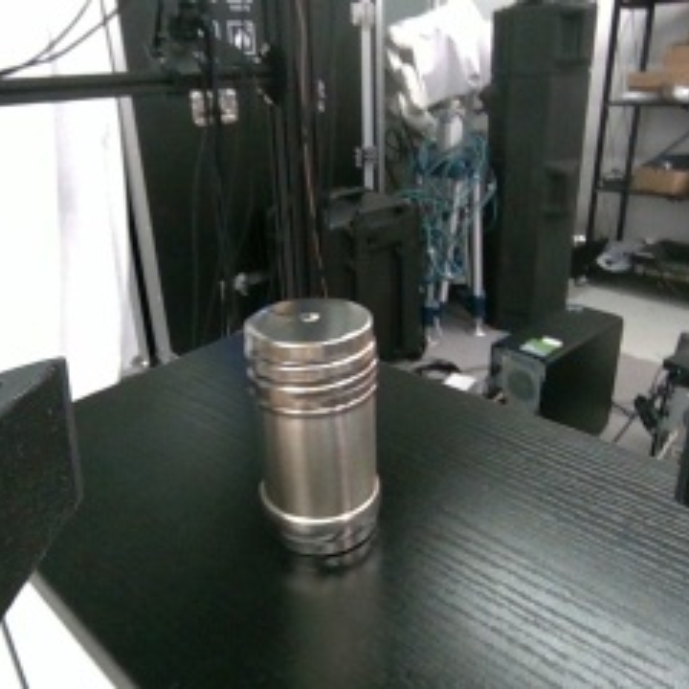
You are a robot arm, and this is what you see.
Q: What's the physical length of the silver metal cylinder in cm? Number only.
A: 8.6
Q: Hey, how wide's the silver metal cylinder in cm? Number only.
A: 3.7
Q: Camera distance of the small black raised table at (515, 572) in cm? Number only.
A: 20.1
